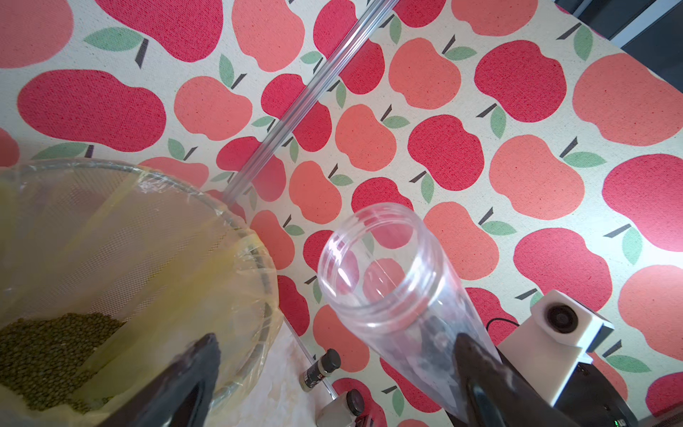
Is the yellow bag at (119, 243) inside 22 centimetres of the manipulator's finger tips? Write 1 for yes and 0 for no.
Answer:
0
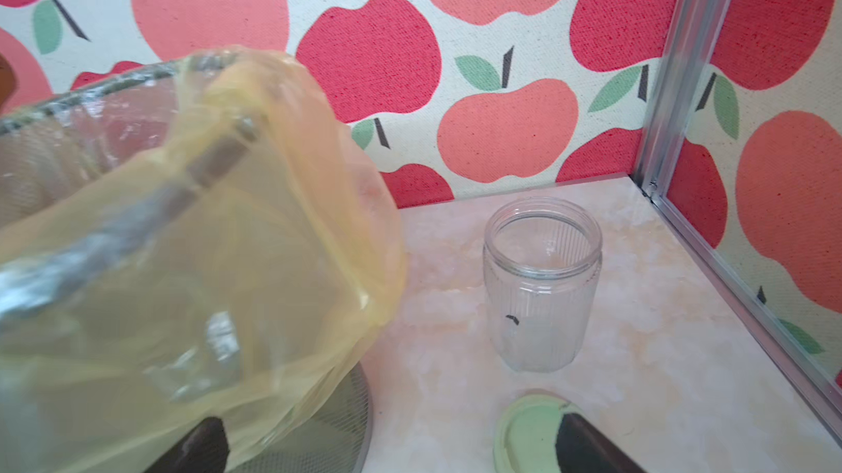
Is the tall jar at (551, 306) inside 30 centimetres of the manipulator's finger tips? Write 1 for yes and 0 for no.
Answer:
1
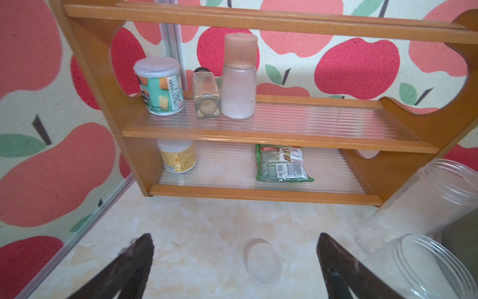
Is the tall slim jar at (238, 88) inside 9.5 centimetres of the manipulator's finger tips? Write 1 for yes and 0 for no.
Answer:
0
